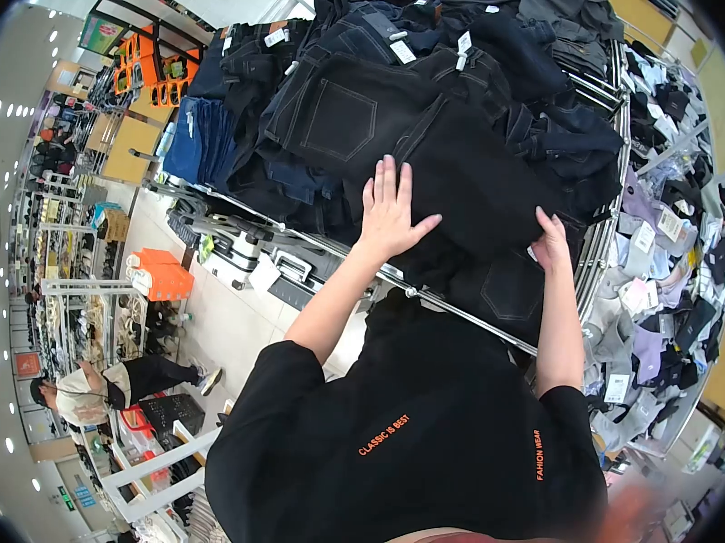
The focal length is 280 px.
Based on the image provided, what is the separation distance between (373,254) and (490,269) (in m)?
0.311

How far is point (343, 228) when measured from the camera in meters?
0.757

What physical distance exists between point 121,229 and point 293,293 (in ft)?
10.869

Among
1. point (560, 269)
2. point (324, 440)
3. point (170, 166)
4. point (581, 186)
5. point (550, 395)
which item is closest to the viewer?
point (324, 440)

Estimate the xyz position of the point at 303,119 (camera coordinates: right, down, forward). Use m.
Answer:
(-0.125, -0.323, 0.523)

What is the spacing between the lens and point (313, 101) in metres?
0.496

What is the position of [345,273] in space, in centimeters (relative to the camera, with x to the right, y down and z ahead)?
(-2.6, 0.3, 44.0)

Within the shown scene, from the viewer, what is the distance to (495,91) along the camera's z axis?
441mm

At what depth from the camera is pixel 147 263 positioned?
189.4 centimetres

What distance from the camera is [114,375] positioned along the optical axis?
118.5cm

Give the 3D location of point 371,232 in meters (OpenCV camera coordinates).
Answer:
(0.016, -0.065, 0.459)

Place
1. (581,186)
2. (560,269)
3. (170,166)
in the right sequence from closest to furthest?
(560,269), (581,186), (170,166)

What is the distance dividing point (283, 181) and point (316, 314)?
1.600 feet

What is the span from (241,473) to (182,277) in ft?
7.443

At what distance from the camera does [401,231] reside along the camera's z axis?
463 mm

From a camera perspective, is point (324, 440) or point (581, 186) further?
point (581, 186)

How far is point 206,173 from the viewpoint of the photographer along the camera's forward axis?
87.8cm

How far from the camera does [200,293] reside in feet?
6.644

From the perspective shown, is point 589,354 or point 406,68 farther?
point 589,354

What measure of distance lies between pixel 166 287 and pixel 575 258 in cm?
239.4

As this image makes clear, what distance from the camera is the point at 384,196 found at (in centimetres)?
46.6

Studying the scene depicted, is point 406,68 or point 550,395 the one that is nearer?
point 550,395

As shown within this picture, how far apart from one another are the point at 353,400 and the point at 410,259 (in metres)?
0.460
